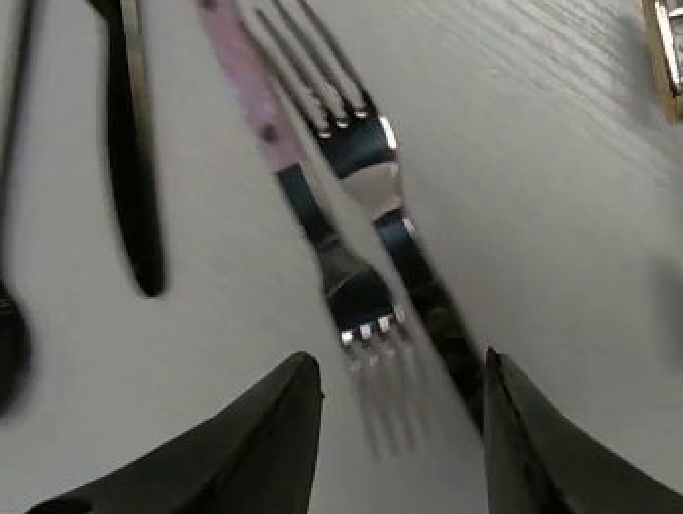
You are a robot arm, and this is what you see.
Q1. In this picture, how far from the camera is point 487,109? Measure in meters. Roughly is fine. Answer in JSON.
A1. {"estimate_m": 0.24}

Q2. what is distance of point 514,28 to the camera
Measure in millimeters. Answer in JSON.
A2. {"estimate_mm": 238}

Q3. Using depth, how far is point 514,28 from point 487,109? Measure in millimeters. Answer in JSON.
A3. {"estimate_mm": 26}

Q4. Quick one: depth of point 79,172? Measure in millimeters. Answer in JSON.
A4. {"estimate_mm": 285}

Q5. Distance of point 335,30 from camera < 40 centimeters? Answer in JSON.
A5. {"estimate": true}

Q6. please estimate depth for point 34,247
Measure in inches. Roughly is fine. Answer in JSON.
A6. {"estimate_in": 12}

